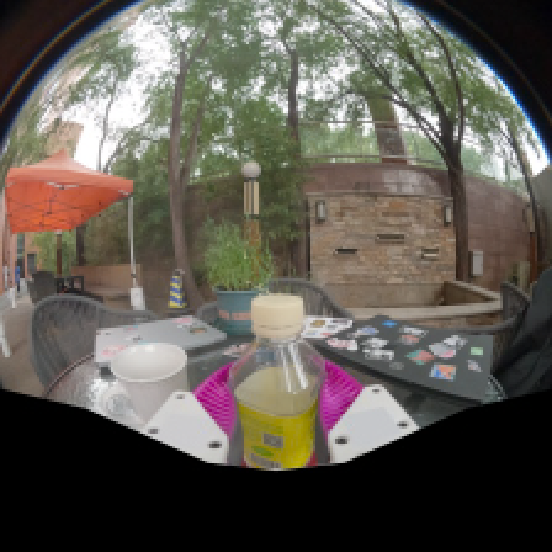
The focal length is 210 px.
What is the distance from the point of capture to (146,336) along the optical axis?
1.462ft

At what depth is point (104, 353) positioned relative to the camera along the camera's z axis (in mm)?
307

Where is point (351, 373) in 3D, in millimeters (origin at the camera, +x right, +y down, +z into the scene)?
(127, 169, 327)

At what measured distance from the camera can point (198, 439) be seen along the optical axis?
0.060 metres

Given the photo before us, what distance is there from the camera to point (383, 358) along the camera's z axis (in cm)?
32.8

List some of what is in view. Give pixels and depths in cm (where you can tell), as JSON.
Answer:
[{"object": "potted plant", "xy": [237, 267], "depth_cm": 54.3}, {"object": "orange umbrella", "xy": [60, 193]}, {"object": "white screw cap", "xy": [279, 314], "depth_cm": 10.3}, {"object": "white cup", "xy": [146, 375]}, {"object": "dark mesh counter", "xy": [75, 375]}, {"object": "laptop", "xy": [425, 353]}]

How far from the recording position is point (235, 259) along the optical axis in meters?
0.545

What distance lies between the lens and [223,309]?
1.817 ft

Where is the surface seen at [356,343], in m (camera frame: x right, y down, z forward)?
(0.163, 0.143, 0.411)

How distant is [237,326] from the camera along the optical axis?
545mm

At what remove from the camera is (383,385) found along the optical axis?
0.275m
